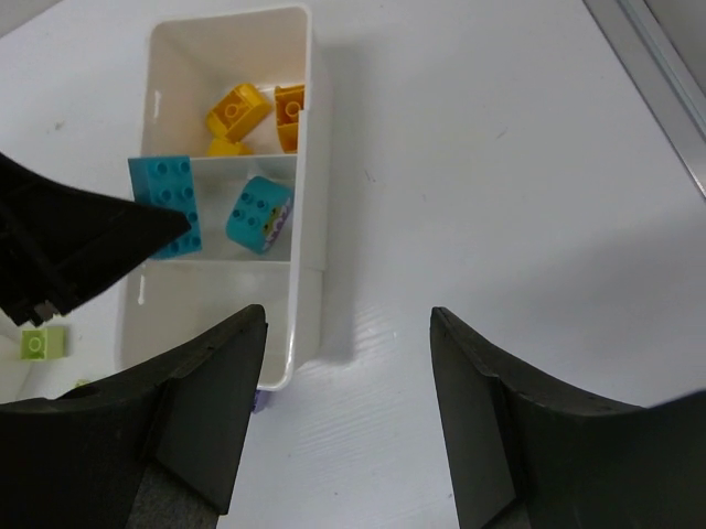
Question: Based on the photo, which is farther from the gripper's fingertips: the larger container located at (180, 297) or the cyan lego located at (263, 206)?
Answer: The larger container.

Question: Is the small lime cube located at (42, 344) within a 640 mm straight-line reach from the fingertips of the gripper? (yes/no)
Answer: Yes.

